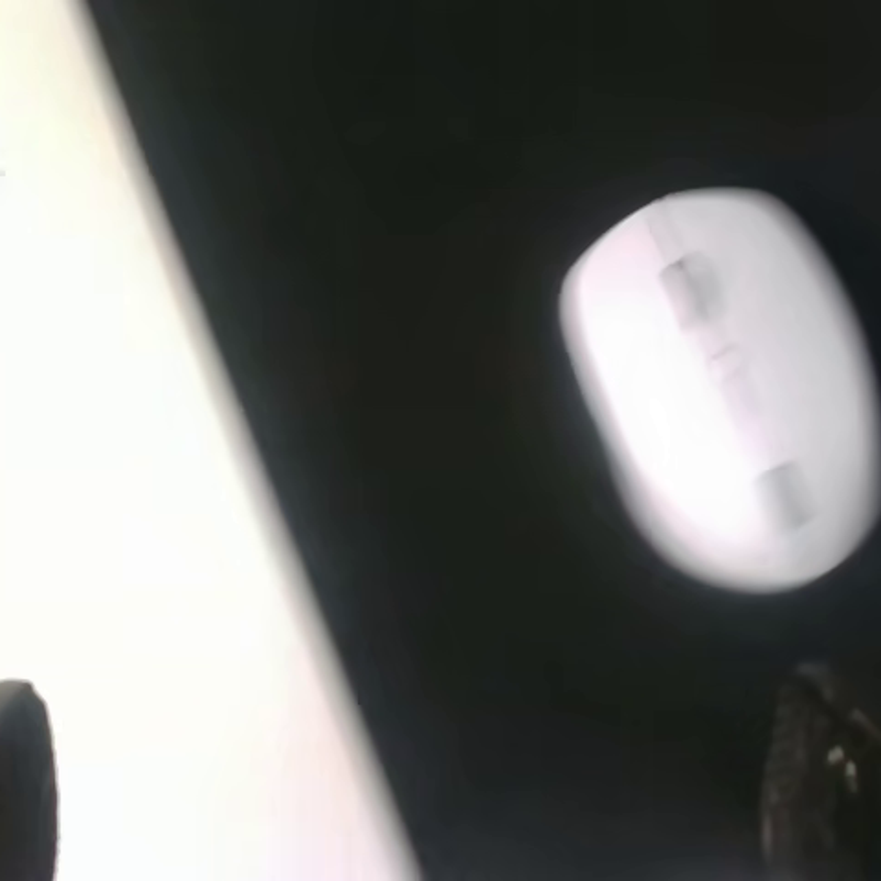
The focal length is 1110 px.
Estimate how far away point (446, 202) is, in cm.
28.9
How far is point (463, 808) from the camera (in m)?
0.316
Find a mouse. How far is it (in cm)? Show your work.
Pixel: (714, 340)
Edge pixels: (660, 198), (805, 584)
Size in the image = √((805 - 660)² + (584 - 198)²) = 412 px
Real size ≈ 10.2 cm
Distance from the camera = focal length × real size / size in the image = 1110 × 10.2 / 412 = 27.5 cm
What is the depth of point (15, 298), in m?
0.311
